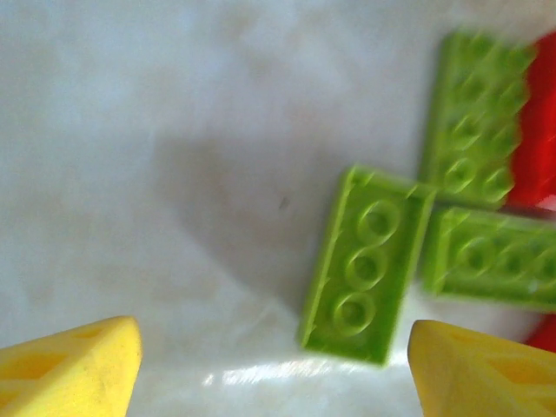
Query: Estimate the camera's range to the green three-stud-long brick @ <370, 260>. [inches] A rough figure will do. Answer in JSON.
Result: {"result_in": 5}
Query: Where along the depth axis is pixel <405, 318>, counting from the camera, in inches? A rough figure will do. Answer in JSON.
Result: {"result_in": 5}
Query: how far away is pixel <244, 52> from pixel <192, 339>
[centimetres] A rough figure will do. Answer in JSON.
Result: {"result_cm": 10}
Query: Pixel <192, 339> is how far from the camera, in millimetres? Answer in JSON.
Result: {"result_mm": 120}
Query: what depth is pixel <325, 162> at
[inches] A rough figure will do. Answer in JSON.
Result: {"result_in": 5}
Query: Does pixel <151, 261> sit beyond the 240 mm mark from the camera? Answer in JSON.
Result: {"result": false}
